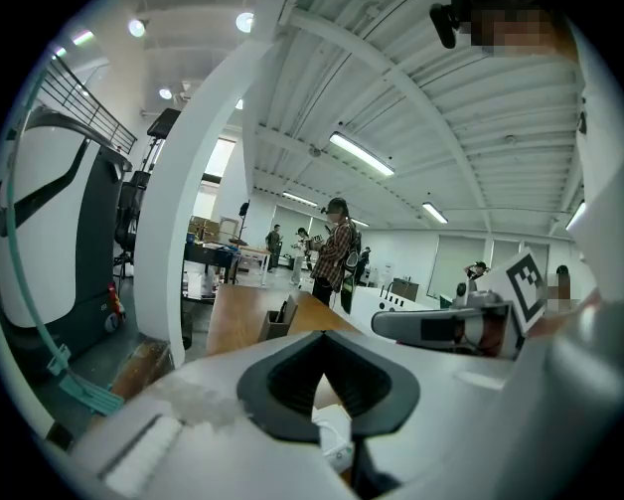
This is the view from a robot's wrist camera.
Along the camera's viewing axis, the surface at <288, 181> is 13 feet out.
The surface at <389, 197> appears at a camera distance of 10 feet.
Compared with the surface at <198, 285>, the surface at <353, 196> is farther from the lens by 8 feet.
From the lens, the surface at <397, 168> is about 7 feet away.
The distance between the lens and the surface at <363, 212> is 16 feet.
The Euclidean distance from the surface at <288, 181> to the surface at <389, 197> measures 9 feet.
The straight-line distance between the surface at <353, 196> and the surface at <397, 168> is 6 feet.
